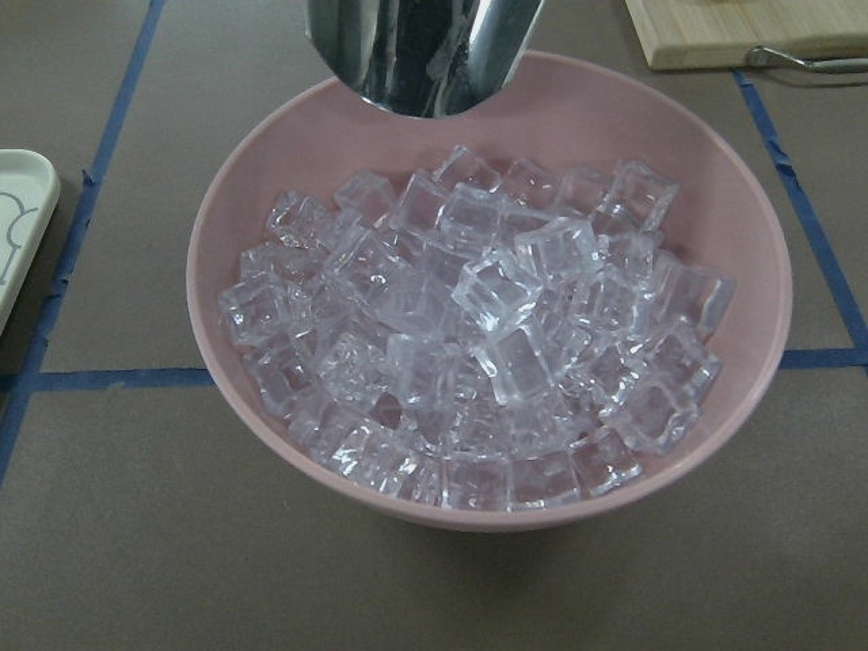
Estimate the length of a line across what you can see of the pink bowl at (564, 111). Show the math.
Real size ≈ 19.5 cm
Edges: (195, 336), (787, 256)
Size in the image = √((787 − 195)² + (336 − 256)²) = 597 px
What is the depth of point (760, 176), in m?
0.362
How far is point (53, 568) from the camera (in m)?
0.254
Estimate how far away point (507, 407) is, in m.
0.227
